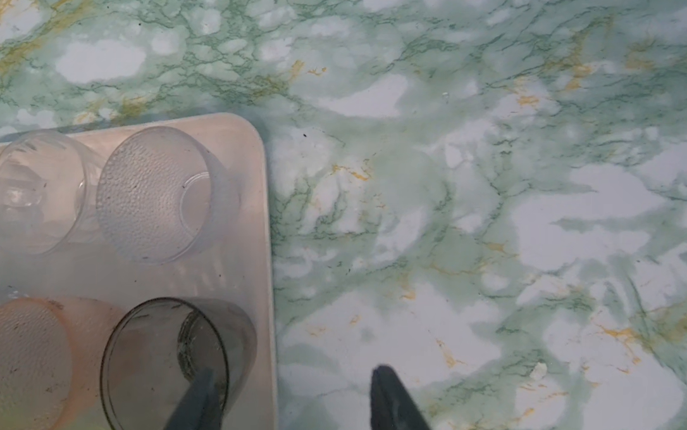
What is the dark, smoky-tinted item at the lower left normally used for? It is normally used for holding a drink.
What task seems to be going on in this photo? Handling drinking glasses
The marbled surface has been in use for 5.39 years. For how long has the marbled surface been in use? The marbled surface has been in use for 5.39 years.
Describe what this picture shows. Four see-through glasses, one of them dark and one orange-tinted, sit on a pale tray on a green and white marbled surface, with the dark tips of a gripper at the bottom edge.
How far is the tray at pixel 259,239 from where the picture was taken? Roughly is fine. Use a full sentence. The tray at pixel 259,239 has a depth from the camera of 301 millimetres.
